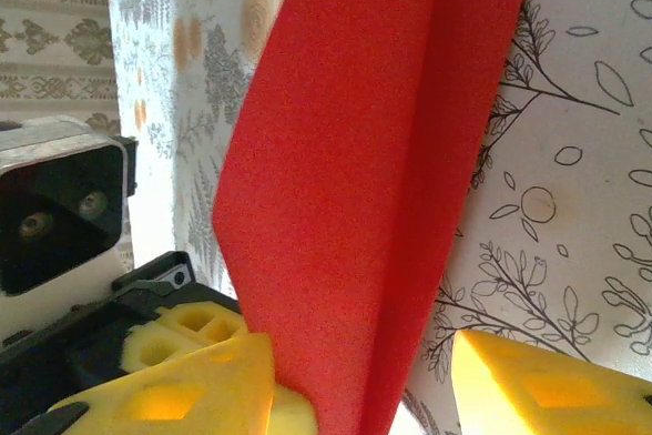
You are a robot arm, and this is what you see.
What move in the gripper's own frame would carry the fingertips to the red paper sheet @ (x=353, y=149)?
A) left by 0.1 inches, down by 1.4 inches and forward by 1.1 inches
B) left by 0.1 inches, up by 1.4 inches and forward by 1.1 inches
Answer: B
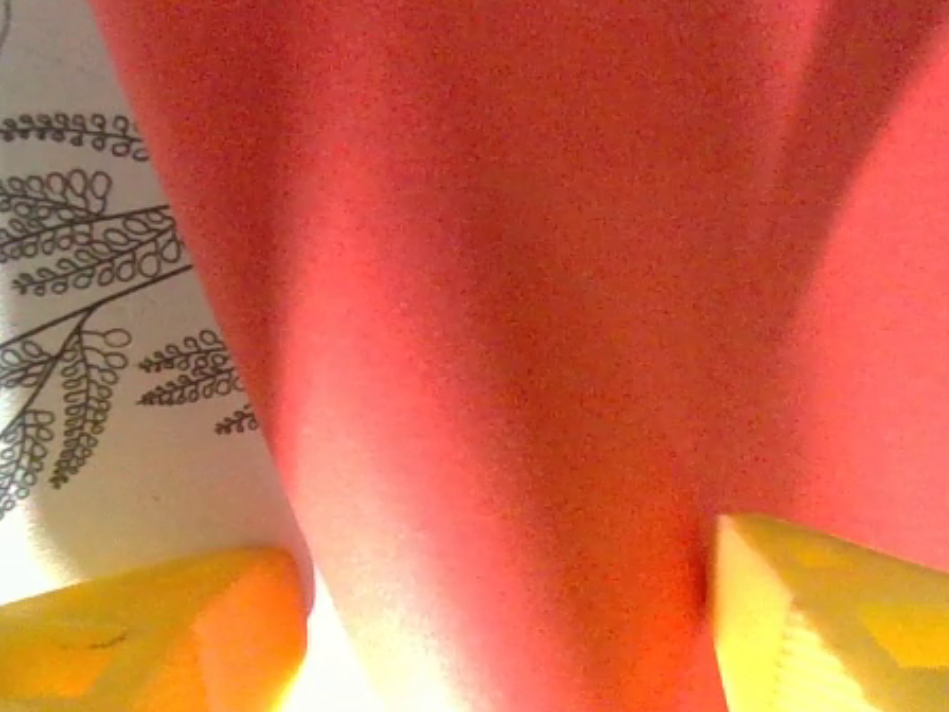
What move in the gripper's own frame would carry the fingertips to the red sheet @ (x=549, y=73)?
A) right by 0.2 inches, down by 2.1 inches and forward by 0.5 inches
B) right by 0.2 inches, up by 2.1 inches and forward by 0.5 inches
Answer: B
